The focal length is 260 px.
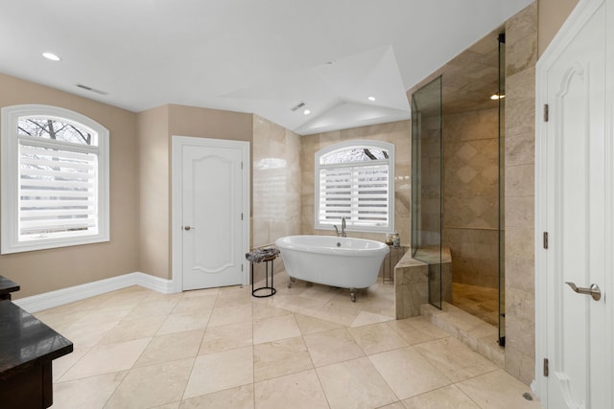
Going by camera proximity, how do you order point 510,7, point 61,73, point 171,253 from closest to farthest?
1. point 510,7
2. point 61,73
3. point 171,253

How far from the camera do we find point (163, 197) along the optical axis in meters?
3.64

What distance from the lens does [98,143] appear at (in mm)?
3531

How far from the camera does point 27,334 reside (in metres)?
0.97

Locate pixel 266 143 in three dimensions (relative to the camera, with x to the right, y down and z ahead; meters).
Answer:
(-0.65, -0.98, 4.21)

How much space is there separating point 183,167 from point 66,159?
1.33 m

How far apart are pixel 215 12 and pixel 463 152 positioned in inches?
143

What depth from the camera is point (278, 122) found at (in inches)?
173

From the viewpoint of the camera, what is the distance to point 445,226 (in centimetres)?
403

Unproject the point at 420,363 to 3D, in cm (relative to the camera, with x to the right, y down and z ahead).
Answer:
(89, 125, 206)

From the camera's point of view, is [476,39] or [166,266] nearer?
[476,39]

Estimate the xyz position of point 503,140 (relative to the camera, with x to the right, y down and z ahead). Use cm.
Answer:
(144, -47, 192)

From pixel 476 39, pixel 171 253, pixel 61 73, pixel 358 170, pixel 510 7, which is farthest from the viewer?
pixel 358 170

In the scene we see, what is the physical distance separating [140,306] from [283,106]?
3236mm

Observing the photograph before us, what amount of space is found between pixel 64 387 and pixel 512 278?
10.5 feet

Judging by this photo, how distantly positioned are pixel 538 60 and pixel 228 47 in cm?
232

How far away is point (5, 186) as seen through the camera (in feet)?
8.98

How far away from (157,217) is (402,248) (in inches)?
142

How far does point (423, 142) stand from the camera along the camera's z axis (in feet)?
10.5

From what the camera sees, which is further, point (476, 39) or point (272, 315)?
point (272, 315)

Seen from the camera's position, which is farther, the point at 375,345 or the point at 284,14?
the point at 375,345

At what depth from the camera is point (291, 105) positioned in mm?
3906

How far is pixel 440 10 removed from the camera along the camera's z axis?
184cm
